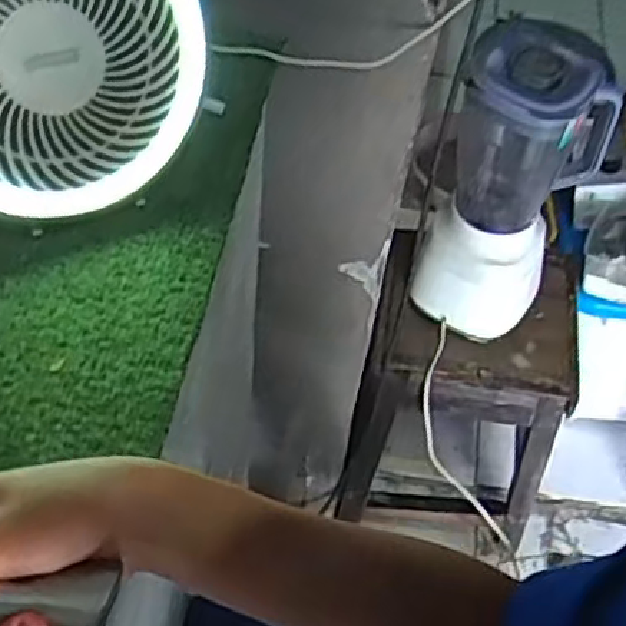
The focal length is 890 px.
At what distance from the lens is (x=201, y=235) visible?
57.4 cm

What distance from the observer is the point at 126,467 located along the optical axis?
1.194ft

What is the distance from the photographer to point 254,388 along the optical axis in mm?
1260

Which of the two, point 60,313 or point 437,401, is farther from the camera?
point 437,401

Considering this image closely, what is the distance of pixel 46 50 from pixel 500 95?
0.593 metres

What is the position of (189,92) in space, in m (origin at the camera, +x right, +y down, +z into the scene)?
(-0.076, -0.136, 0.565)

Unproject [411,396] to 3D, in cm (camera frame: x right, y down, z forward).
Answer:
(14.3, 12.0, 128.2)

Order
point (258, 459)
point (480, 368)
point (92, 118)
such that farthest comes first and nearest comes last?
point (258, 459)
point (480, 368)
point (92, 118)

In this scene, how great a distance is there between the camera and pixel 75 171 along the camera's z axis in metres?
0.547

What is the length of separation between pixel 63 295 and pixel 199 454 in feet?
2.639

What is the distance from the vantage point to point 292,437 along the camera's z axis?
133.3cm

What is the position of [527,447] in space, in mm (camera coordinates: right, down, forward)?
(317, 199, 1301)

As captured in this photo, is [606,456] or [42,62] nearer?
[42,62]

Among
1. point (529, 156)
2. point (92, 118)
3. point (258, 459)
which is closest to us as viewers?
point (92, 118)

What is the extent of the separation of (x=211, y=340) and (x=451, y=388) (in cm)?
33.7

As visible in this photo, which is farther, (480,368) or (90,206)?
(480,368)

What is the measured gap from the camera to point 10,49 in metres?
0.501

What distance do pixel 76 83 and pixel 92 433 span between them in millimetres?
200

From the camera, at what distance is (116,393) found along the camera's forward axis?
49.7 centimetres

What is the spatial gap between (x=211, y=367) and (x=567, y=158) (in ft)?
1.749

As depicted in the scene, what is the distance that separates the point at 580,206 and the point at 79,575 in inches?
47.90

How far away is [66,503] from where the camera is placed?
345 millimetres

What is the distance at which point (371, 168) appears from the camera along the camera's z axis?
0.967 m
